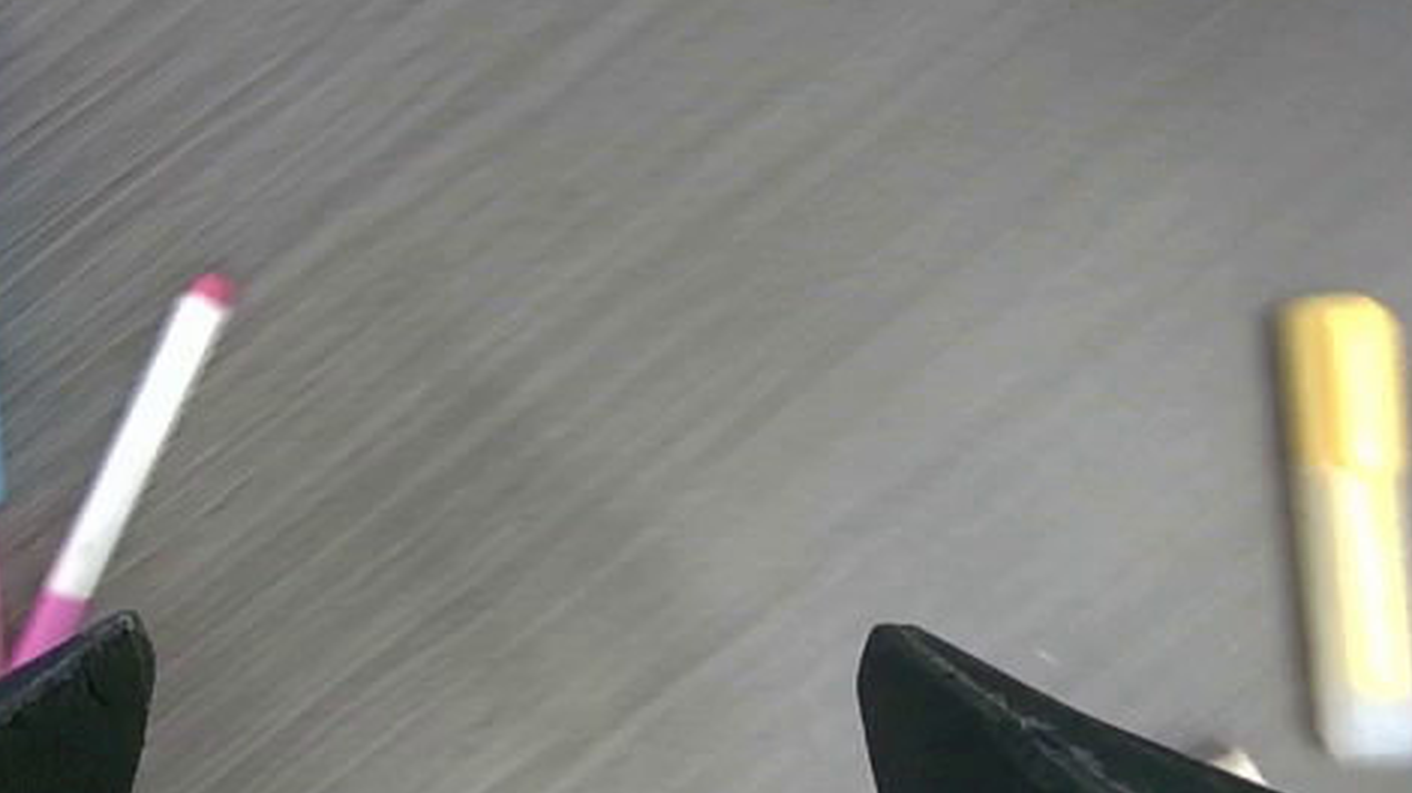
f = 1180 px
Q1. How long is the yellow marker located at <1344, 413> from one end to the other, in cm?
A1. My estimate is 11.9 cm.

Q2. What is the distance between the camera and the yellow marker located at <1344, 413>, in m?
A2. Estimated at 0.293 m.

